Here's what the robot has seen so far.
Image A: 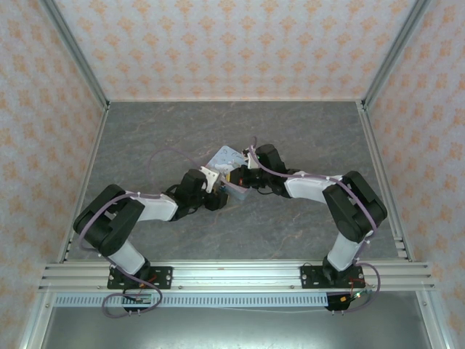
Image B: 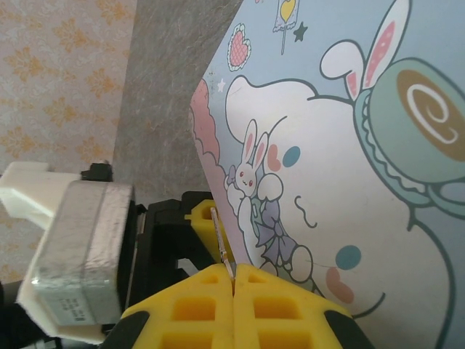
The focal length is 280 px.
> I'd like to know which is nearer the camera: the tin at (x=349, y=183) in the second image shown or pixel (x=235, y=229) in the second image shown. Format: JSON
{"result": "tin at (x=349, y=183) in the second image shown"}
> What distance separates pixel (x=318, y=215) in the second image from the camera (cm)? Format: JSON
{"result_cm": 8.2}
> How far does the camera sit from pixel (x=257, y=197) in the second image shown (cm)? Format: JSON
{"result_cm": 10.5}
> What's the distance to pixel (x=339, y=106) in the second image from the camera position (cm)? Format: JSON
{"result_cm": 7.9}
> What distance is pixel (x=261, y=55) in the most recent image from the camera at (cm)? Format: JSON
{"result_cm": 10.8}
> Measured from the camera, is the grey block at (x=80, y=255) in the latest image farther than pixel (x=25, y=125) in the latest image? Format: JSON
{"result": false}
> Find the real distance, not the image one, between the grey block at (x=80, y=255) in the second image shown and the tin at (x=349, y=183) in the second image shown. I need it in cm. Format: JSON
{"result_cm": 8.2}
